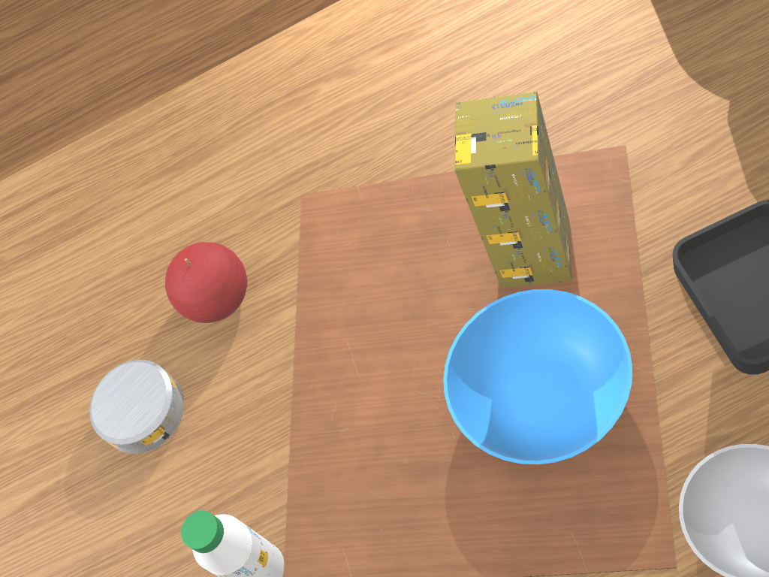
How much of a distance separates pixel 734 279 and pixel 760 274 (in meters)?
0.022

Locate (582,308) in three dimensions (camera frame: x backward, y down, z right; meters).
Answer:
(-0.930, 0.017, 0.169)

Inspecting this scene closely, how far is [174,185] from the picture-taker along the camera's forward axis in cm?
117.2

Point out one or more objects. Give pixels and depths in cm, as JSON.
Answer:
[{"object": "box", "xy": [514, 188], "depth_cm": 85.6}, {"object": "bowl", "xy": [538, 376], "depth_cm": 95.0}]

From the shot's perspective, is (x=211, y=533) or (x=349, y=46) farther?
(x=349, y=46)

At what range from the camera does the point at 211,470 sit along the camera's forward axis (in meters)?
1.002

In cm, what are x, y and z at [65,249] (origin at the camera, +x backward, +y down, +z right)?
(-117.3, -4.2, -34.3)

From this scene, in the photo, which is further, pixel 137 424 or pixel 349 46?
pixel 349 46

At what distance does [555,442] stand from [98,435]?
42.2cm

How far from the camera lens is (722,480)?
2.836 ft

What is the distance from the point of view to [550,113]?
1081 mm

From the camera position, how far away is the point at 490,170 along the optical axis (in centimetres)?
83.4

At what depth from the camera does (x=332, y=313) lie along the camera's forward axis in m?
1.042

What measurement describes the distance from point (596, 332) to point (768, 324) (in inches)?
5.63

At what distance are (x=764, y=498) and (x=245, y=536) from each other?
41.0cm

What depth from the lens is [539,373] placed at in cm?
95.1

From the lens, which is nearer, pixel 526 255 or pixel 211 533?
pixel 211 533

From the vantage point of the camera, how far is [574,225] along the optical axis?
1.013 m
